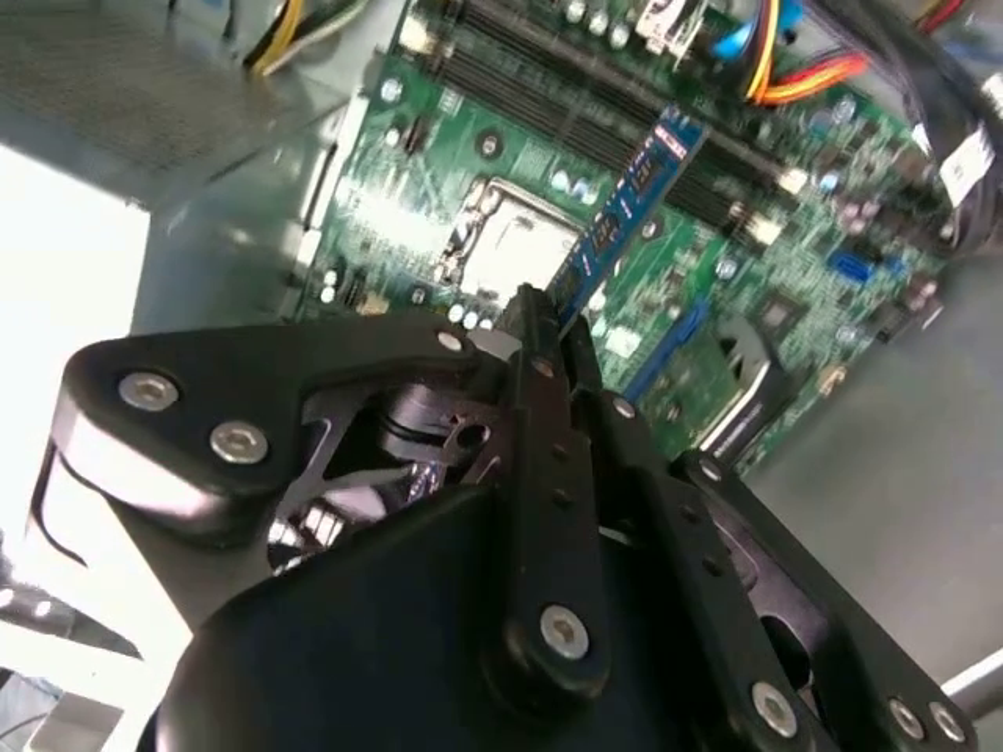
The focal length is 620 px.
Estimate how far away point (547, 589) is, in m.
0.069
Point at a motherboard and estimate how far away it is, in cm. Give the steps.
Location: (792, 249)
Opposite edges: (367, 107), (929, 320)
Size in the image = √((929 − 367)² + (320 − 107)²) = 601 px
Real size ≈ 24.9 cm
Distance from the camera = focal length × real size / size in the image = 620 × 24.9 / 601 = 25.7 cm
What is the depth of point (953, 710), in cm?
8.7
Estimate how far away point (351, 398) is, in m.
0.099
